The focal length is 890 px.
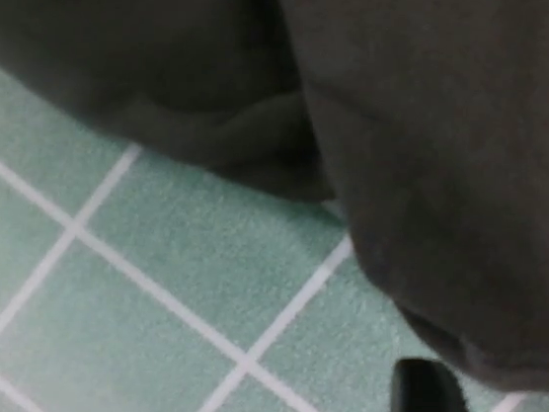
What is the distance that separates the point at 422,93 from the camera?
0.168 metres

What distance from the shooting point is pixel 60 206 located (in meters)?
0.192

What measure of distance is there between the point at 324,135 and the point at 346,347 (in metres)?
0.051

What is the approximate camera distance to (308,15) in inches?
6.60

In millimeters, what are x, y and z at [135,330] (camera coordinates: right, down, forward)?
(-30, 27, 196)

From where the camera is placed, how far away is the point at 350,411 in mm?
193

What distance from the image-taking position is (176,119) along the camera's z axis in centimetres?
17.6

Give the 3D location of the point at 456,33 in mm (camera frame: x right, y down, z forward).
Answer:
(34, -33, 168)

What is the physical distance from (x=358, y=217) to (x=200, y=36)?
4.7 cm

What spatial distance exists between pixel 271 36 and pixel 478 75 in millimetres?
41

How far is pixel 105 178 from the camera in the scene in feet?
0.624

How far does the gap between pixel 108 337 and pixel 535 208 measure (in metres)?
0.094

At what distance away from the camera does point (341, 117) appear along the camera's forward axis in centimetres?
16.6

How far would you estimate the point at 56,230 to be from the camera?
19.3 cm

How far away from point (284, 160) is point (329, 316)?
0.037 m

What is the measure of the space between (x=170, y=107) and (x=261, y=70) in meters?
0.019

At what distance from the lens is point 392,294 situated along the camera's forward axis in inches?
6.74

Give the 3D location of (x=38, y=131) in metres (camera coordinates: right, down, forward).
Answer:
(-0.050, -0.016, 0.190)
